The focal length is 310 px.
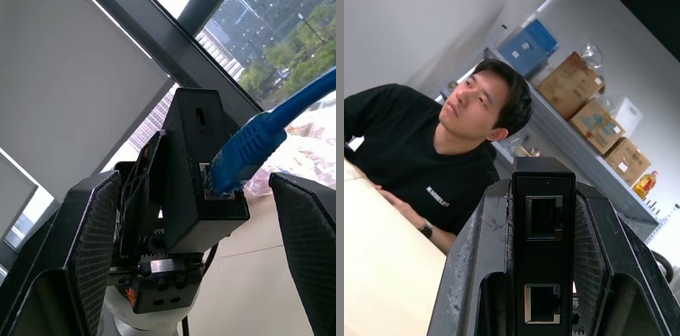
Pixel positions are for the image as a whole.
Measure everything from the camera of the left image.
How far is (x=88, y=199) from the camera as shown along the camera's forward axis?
0.074 metres

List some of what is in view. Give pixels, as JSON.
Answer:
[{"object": "blue Ethernet cable", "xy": [332, 75]}]

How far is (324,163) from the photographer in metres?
0.469

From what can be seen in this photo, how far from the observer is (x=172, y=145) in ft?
0.467

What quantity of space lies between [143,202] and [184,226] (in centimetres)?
3.8

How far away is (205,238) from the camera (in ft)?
0.423

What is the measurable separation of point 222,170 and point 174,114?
0.051m

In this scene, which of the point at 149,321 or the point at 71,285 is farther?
the point at 149,321

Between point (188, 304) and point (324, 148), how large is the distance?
39.5 centimetres

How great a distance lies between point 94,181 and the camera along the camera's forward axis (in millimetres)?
85

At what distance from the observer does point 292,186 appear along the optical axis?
0.084 meters

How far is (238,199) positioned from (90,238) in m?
0.062

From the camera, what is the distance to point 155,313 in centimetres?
20.1

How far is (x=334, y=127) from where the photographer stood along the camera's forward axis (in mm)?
505

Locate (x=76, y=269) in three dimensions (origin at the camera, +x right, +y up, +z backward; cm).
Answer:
(-1.8, -2.0, -6.1)

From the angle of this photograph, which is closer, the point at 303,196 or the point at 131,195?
the point at 303,196

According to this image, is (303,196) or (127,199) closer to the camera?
(303,196)

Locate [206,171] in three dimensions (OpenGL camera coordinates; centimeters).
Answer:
(1.4, -0.1, -11.5)
